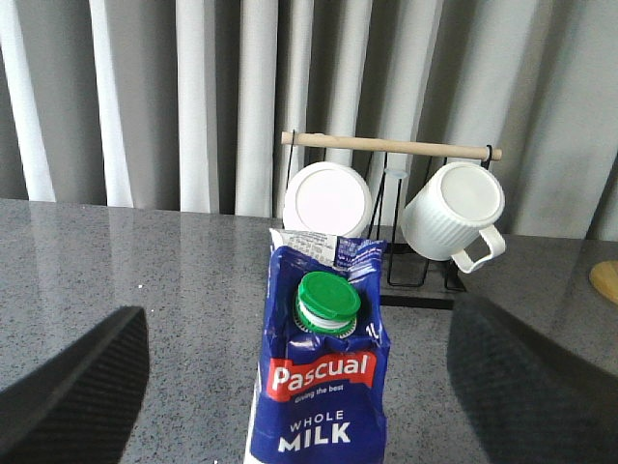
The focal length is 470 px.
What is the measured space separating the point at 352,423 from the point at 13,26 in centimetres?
62.8

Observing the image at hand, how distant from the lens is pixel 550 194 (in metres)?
0.729

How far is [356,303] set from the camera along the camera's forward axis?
221 mm

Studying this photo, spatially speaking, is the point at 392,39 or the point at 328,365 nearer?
the point at 328,365

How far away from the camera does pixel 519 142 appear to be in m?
0.707

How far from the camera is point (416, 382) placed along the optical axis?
43.9 centimetres

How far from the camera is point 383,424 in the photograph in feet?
0.760

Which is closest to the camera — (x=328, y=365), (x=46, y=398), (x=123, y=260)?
(x=46, y=398)

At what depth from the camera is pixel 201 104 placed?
25.26 inches

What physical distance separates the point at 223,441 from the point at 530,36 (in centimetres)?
57.5

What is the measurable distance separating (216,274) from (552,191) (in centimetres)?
51.7

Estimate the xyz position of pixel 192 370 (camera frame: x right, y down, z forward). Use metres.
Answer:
(-0.105, 0.143, 0.427)

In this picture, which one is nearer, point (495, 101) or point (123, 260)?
point (123, 260)

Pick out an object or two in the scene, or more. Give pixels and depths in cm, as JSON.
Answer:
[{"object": "milk", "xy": [323, 388], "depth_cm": 22.2}]

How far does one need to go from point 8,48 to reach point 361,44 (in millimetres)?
451

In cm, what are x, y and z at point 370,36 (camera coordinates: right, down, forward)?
(7.9, -22.8, 62.2)

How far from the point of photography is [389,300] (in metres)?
0.540

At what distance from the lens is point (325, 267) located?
244mm
